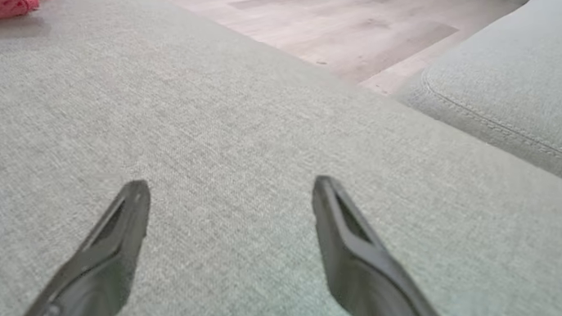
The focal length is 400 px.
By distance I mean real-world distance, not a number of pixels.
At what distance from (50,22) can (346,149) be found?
21.4cm

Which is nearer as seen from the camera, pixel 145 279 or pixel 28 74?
pixel 145 279

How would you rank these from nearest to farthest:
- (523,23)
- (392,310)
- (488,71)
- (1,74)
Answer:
(392,310) → (1,74) → (488,71) → (523,23)

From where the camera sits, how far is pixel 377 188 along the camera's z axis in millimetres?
176

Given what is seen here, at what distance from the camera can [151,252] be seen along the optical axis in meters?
0.121

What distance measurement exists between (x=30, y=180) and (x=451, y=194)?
172 millimetres

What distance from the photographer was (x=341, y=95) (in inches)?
10.50

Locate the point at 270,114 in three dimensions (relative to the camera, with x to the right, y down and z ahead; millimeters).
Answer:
(-6, -23, 211)

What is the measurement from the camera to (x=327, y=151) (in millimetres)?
191

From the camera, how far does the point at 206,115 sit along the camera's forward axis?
196mm

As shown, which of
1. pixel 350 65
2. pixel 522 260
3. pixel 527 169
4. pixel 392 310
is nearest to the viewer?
pixel 392 310

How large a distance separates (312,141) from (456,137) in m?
0.107

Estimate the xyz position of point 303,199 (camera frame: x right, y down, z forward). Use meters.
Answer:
(0.008, 0.016, 0.158)

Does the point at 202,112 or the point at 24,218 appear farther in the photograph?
the point at 202,112

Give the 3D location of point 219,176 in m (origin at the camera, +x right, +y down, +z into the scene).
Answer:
(-0.024, 0.007, 0.158)

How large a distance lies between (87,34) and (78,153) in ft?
0.449

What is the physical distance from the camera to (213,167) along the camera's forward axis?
16.1cm

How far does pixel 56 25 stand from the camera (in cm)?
25.3

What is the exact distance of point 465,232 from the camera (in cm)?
16.5

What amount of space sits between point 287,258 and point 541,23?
738 millimetres

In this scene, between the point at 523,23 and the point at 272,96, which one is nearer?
the point at 272,96

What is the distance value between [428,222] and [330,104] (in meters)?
0.104

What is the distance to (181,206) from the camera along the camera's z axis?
0.140 metres
